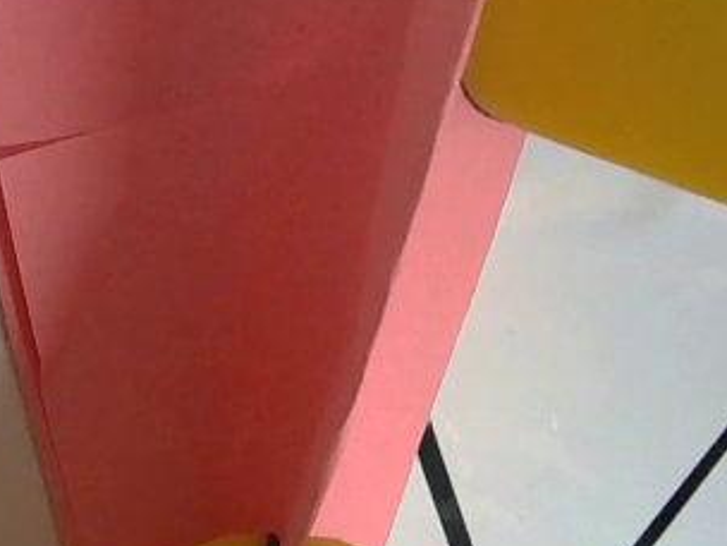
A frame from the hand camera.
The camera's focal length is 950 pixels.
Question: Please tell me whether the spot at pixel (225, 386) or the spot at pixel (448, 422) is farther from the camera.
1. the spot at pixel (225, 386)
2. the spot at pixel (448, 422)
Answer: 2

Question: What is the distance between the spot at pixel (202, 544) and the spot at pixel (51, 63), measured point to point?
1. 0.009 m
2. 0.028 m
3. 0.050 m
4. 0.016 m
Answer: 3

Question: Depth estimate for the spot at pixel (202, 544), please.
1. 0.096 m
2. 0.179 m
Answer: 1

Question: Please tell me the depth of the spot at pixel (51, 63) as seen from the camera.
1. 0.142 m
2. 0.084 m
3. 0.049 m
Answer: 2

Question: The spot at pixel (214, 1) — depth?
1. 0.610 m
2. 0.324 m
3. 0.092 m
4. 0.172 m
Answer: 3

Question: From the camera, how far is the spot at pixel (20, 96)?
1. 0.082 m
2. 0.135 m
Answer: 1

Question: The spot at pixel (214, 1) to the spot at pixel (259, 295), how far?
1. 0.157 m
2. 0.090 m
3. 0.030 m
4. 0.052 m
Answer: 3

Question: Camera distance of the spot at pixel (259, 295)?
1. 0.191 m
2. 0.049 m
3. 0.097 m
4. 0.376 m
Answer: 3

